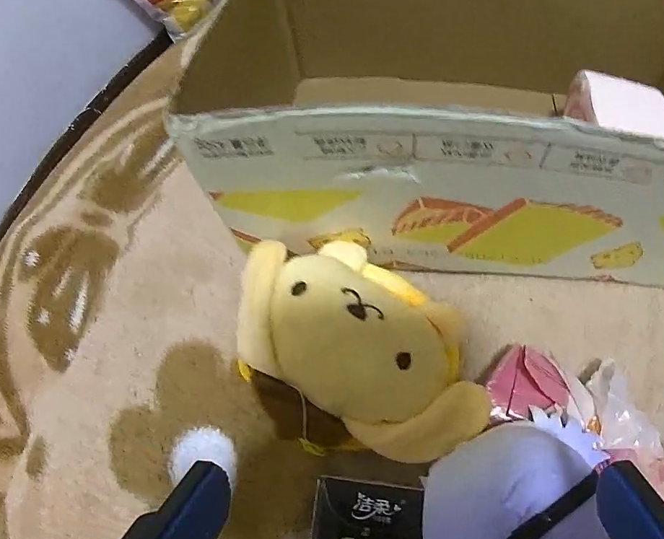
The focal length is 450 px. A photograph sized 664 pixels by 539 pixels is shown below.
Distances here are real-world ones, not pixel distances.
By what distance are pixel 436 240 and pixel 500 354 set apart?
0.061m

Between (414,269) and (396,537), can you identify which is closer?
(396,537)

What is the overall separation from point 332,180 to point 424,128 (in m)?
0.041

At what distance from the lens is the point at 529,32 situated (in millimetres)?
219

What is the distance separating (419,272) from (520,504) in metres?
0.127

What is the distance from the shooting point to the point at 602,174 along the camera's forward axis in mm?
126

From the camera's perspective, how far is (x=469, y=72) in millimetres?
258

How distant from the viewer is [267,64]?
0.729 feet

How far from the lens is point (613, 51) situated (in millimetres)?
210

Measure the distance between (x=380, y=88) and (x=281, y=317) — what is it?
17.7 centimetres

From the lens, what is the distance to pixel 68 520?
0.178 m

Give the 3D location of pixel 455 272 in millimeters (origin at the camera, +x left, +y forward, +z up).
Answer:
(-60, 215, -1)

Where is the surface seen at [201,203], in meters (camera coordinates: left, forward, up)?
(0.080, 0.260, 0.041)

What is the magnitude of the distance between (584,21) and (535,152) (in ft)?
0.509

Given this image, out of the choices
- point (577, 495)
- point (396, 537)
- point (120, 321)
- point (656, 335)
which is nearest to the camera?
point (577, 495)

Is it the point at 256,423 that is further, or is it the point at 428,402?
the point at 256,423

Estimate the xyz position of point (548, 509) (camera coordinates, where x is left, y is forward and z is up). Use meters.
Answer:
(-0.063, 0.107, -0.071)

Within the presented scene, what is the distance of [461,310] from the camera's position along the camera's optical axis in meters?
0.206

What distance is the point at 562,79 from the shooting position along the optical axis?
0.796ft

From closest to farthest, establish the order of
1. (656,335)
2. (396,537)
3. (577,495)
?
(577,495) < (396,537) < (656,335)

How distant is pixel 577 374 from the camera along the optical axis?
18.0cm

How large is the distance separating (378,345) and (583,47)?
0.219 meters

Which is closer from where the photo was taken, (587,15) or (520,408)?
(520,408)
